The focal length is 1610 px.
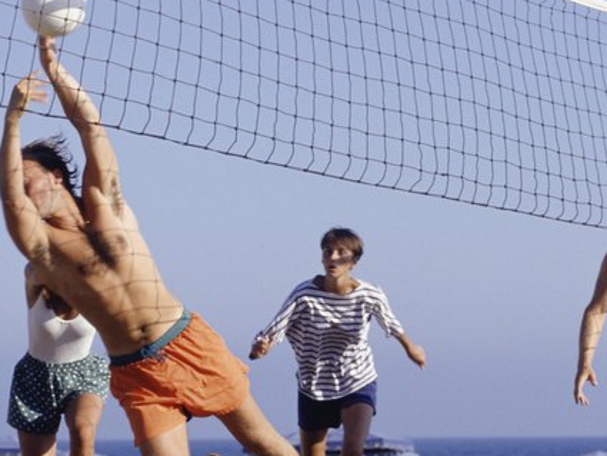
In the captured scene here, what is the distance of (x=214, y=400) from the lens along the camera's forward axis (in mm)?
6877

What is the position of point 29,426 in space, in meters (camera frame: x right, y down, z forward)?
(-1.38, 1.00, 8.19)

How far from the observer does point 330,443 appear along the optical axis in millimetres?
19757

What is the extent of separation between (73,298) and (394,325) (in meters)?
2.99

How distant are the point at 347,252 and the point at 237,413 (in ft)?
8.06

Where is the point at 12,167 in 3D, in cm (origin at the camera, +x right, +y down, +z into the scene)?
(-117, -24, 649)

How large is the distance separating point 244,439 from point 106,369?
149 cm

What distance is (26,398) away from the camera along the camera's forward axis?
26.9 ft

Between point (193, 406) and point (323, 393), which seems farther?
point (323, 393)

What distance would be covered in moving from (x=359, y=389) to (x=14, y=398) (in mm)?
2013

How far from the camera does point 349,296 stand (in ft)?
30.4

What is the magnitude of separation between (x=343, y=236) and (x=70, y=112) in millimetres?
2732

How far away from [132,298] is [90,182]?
52 cm

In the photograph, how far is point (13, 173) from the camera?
6.49 meters

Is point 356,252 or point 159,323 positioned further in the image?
point 356,252

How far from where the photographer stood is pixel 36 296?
8.12m

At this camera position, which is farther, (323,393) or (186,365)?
(323,393)

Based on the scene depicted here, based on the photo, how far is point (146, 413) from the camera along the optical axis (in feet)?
22.3

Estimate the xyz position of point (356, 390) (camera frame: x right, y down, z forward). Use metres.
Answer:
(0.30, 0.93, 9.18)

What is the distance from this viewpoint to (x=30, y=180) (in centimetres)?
689

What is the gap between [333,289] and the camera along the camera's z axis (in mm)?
9308
